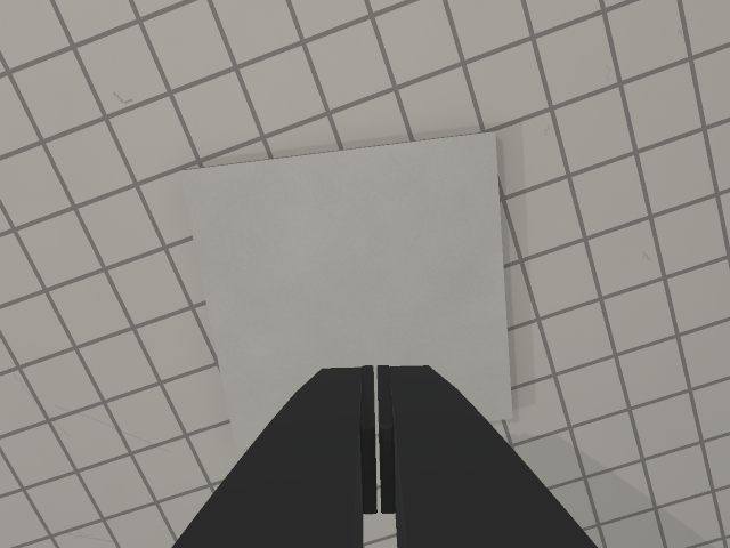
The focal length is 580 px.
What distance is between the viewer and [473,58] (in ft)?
0.52

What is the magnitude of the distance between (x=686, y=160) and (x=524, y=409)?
0.09m

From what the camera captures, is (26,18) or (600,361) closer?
(26,18)

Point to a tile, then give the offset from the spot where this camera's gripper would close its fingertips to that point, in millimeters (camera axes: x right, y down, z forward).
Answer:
[354, 270], offset (-5, -27, 54)

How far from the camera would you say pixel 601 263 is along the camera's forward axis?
17.5 centimetres

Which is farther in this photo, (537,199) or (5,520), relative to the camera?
(5,520)

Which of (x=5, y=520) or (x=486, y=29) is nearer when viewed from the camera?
(x=486, y=29)

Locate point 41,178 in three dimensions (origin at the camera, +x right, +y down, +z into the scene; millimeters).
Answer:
(-94, -28, 167)

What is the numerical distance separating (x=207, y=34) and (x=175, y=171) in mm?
39

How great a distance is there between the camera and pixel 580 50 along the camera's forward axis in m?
0.16

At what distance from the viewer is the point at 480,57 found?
0.16 m

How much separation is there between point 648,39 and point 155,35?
0.14 m

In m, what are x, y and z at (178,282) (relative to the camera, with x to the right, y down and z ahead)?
(-0.057, 0.003, 0.176)

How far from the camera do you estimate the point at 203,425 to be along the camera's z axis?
18.8 cm

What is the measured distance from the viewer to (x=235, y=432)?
18.4 centimetres

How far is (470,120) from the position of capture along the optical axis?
164 mm

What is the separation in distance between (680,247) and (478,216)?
0.06 meters

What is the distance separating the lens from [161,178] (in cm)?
16.7
